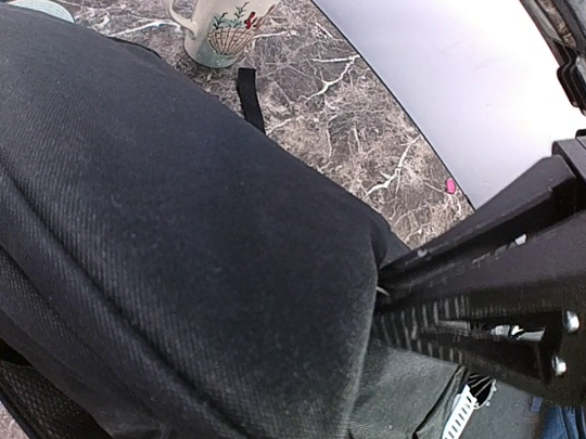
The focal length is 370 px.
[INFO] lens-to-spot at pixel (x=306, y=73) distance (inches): 20
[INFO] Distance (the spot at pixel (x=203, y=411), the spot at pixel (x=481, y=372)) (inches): 4
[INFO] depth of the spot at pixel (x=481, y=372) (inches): 4
